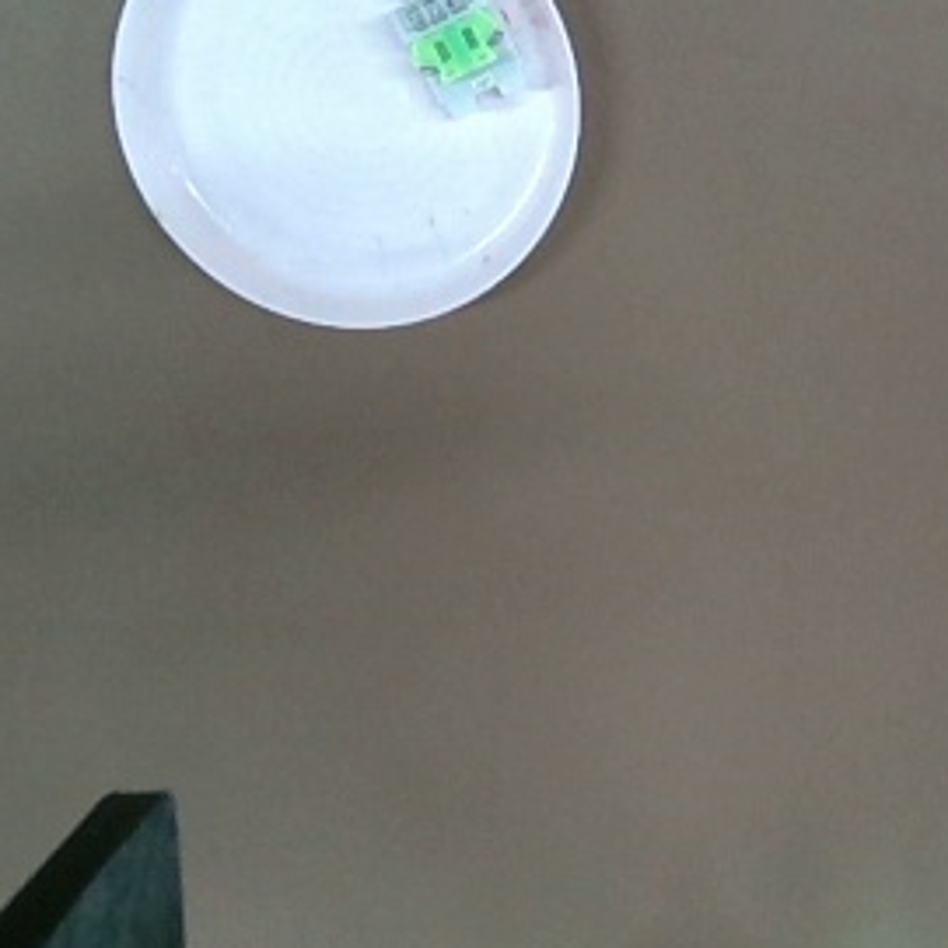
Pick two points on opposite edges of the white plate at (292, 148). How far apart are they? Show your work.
Actual span ≈ 18.6 cm
Edge pixels: (113, 96), (578, 96)
Apparent span = 578 − 113 = 465 px
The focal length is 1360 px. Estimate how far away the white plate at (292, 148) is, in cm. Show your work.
Distance from the camera = focal length × actual span / apparent span = 1360 × 18.6 / 465 = 54.4 cm
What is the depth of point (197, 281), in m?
0.578
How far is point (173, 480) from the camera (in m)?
0.607
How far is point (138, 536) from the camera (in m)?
0.616
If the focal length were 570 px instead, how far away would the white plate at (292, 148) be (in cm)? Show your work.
Distance from the camera = focal length × actual span / apparent span = 570 × 18.6 / 465 = 22.8 cm
